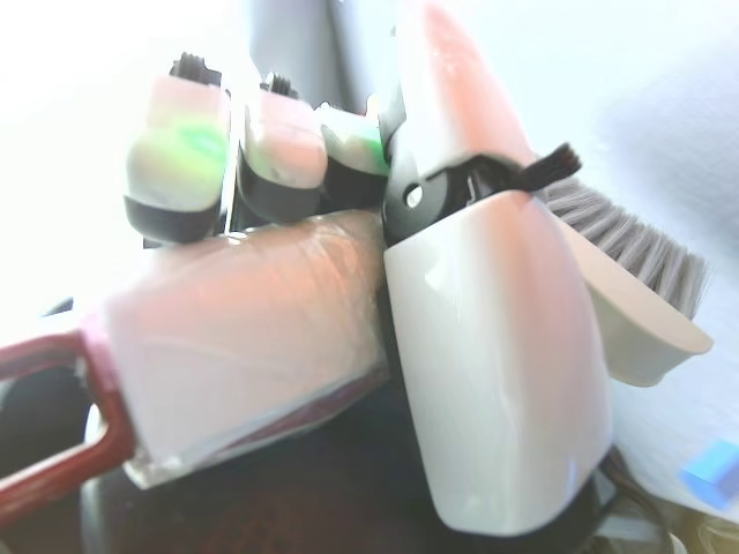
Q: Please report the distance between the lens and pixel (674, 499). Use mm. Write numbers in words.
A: Three hundred forty-six millimetres
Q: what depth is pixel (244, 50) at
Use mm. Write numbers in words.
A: Three hundred ninety-eight millimetres
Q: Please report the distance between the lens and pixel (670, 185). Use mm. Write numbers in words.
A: One hundred ninety-five millimetres
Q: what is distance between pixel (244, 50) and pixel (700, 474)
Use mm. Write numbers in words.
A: Five hundred sixty-one millimetres
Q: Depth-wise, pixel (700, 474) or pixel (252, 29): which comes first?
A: Pixel (700, 474)
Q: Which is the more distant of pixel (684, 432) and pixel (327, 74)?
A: Pixel (327, 74)
